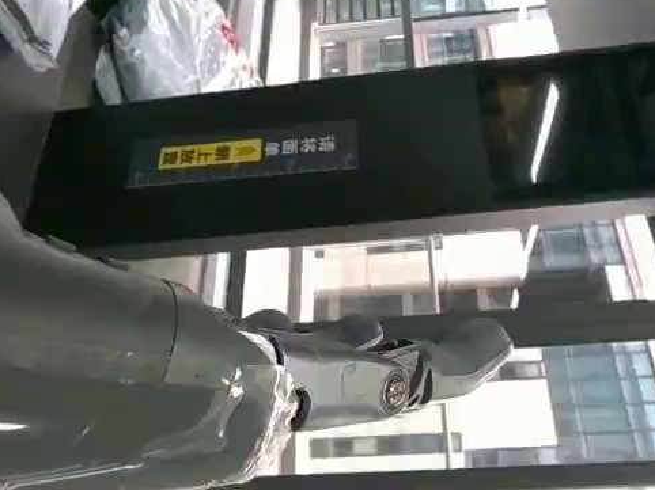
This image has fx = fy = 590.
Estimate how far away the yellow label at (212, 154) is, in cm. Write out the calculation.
Actual size ≈ 9.2 cm
Opposite edges: (158, 159), (261, 150)
Size in the image = √((261 − 158)² + (159 − 150)²) = 103 px
Distance from the camera = focal length × actual size / size in the image = 590 × 9.2 / 103 = 52.7 cm
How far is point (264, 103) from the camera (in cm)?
52.3
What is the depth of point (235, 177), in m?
0.49
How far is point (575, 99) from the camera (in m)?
0.48
